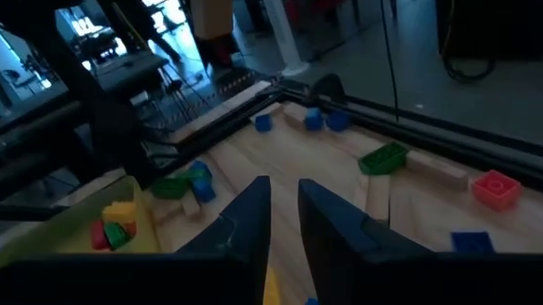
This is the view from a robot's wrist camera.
Which way would a fan aimed from the small blue block at 470,242 at the green brick at 386,159 push the air, right or left as seen by the camera? left
Scanning the camera image from right to left, does the small blue block at 470,242 show up earlier than the gripper? yes
Scanning the camera image from right to left, does the long wooden block at 424,163 show up later than the gripper? no
If the small blue block at 470,242 gets picked up only if it is not farther from the camera than the green brick at 386,159, does the small blue block at 470,242 get picked up? yes
If someone said the green brick at 386,159 is nearer the camera than the small blue block at 470,242, would they be right or wrong? wrong
Suppose the long wooden block at 424,163 is slid to the left in the camera's view while the gripper stays still. Relative to the gripper, is the long wooden block at 424,163 moving toward it or away from it? toward it
